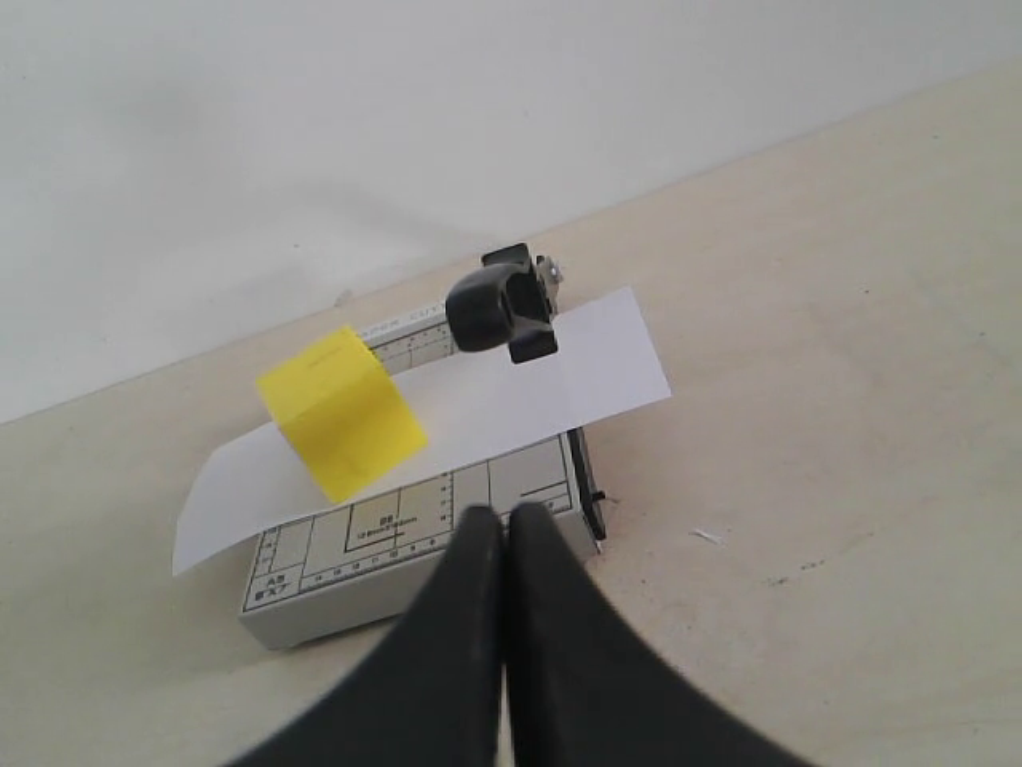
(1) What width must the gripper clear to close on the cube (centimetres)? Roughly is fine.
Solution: Approx. 6 cm.
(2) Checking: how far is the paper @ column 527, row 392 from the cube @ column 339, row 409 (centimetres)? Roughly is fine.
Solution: Approx. 10 cm.
